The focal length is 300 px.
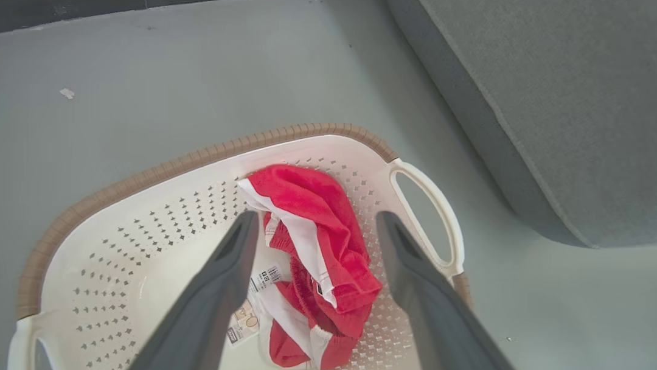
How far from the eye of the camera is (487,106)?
15.31 inches

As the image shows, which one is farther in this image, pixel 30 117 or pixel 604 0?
pixel 30 117

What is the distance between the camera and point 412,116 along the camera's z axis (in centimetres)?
45.4

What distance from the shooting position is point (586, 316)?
1.415 ft

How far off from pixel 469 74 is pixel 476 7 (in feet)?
0.26

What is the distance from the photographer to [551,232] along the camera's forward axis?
394 mm

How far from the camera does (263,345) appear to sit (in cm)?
29.9

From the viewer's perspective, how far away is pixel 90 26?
387 millimetres

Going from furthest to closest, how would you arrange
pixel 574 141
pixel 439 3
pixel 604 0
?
1. pixel 439 3
2. pixel 574 141
3. pixel 604 0

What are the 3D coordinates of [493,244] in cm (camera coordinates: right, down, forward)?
(23.2, 8.4, 42.0)

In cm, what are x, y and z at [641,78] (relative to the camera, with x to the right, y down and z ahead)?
(30.4, -10.3, 27.4)

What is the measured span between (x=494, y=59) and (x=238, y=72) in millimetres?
335

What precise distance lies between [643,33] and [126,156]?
1.855 ft

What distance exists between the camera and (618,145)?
0.986 feet

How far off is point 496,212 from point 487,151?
9.1cm

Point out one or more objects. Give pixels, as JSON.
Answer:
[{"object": "clothing", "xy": [315, 259]}, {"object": "basket", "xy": [135, 229]}]

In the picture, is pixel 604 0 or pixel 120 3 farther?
pixel 120 3

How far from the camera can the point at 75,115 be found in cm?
35.0
